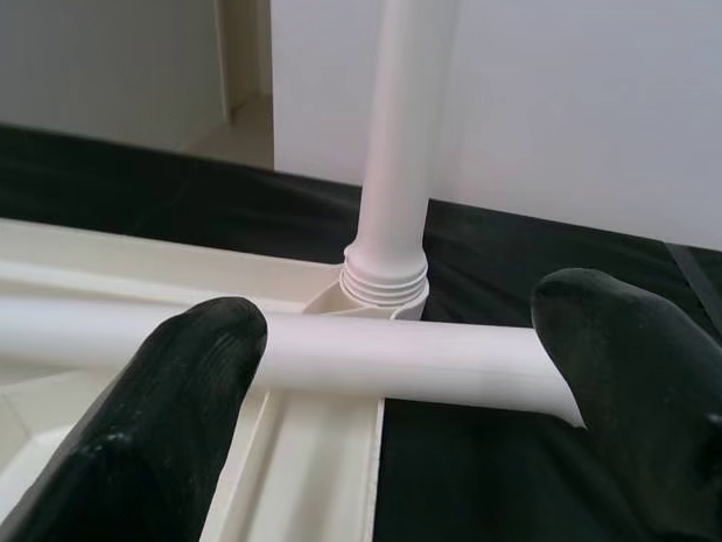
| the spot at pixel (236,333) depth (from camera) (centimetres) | 8 |
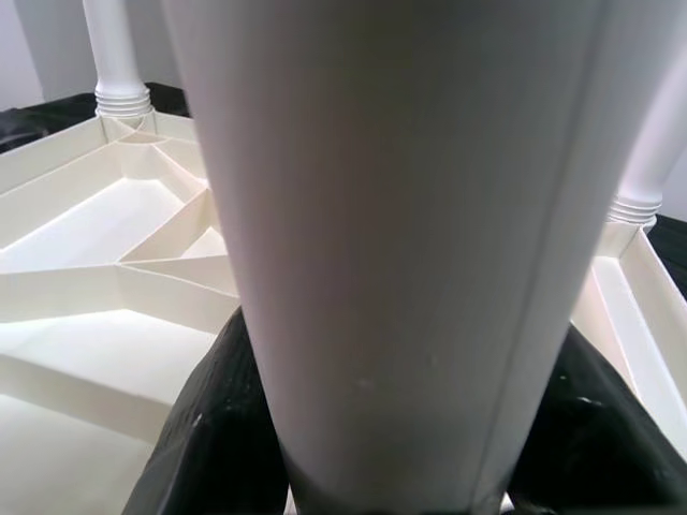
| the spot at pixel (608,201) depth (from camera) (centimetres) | 5 |
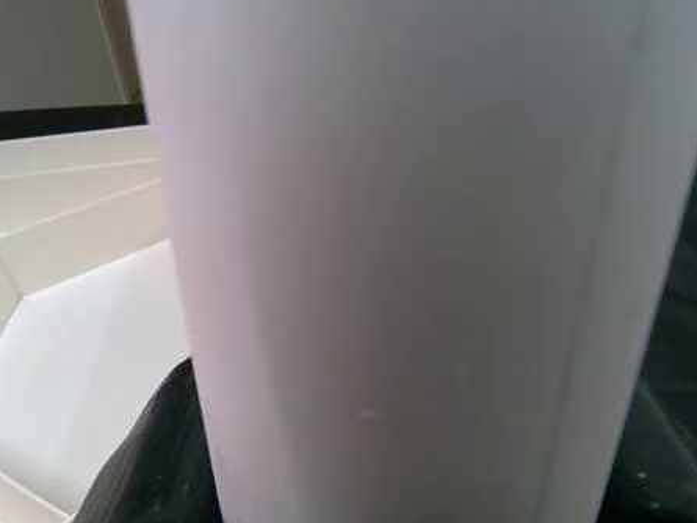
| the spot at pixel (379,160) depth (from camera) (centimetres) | 5 |
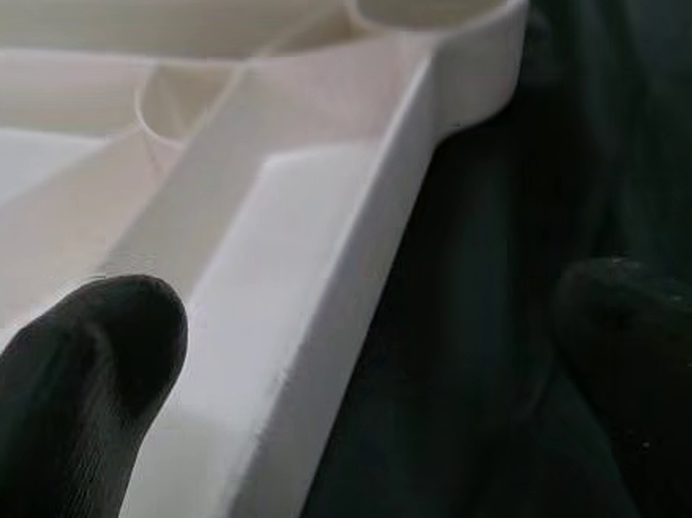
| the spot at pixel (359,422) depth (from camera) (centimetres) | 15 |
